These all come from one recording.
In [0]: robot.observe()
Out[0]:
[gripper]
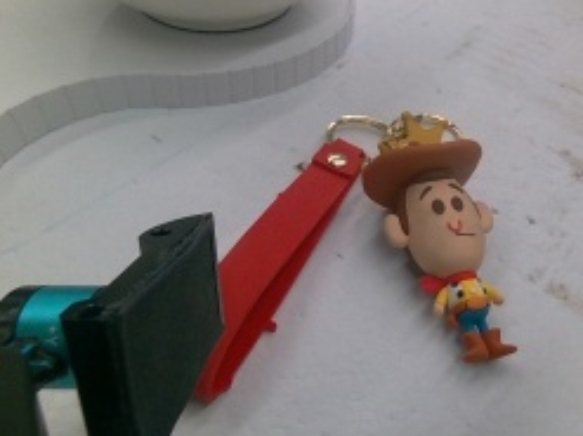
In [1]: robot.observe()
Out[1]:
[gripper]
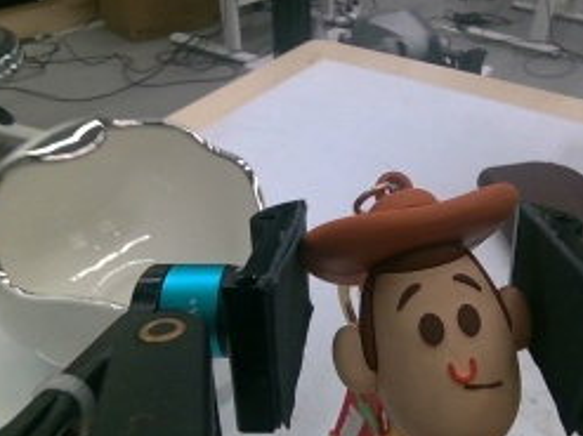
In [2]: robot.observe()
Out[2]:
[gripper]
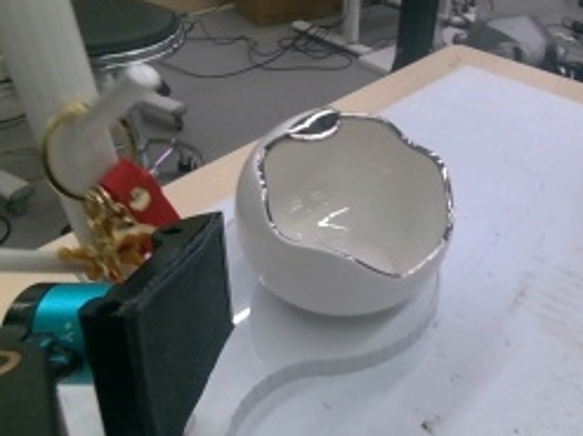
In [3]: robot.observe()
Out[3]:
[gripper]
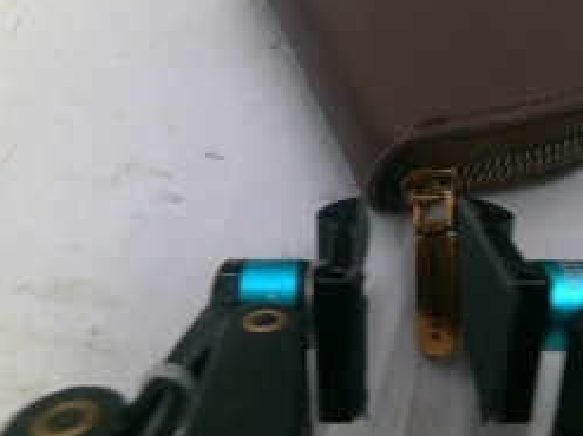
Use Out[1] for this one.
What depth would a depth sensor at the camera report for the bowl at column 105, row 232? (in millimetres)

307 millimeters from the camera.

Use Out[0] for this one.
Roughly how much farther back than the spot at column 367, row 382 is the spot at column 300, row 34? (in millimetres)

The spot at column 300, row 34 is 102 millimeters farther back.

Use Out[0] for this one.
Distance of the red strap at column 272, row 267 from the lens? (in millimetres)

Maybe 155 millimeters.

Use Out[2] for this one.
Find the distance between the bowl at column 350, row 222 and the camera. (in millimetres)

Roughly 359 millimeters from the viewpoint.

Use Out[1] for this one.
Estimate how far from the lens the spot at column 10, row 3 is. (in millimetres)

Its depth is about 2437 millimeters.

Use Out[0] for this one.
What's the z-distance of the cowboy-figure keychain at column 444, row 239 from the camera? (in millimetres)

Depth: 147 millimeters.

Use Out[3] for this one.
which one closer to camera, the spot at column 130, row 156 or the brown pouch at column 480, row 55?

Looks like the brown pouch at column 480, row 55.

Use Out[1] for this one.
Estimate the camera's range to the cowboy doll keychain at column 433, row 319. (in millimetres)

Looks like 81 millimeters.

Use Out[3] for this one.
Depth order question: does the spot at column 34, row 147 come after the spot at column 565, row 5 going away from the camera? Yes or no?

yes

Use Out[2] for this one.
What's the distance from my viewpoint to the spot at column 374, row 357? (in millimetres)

The camera is 305 millimeters from the spot at column 374, row 357.

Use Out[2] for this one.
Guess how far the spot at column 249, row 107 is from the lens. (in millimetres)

1925 millimeters from the camera.

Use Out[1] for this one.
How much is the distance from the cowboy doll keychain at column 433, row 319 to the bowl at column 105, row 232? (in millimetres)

My estimate is 259 millimeters.

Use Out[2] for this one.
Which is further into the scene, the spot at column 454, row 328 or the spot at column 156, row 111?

It would be the spot at column 156, row 111.

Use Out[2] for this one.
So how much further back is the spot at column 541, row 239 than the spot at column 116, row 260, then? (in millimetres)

Roughly 218 millimeters.

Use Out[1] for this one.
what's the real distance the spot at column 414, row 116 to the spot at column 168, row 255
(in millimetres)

roughly 327 millimeters

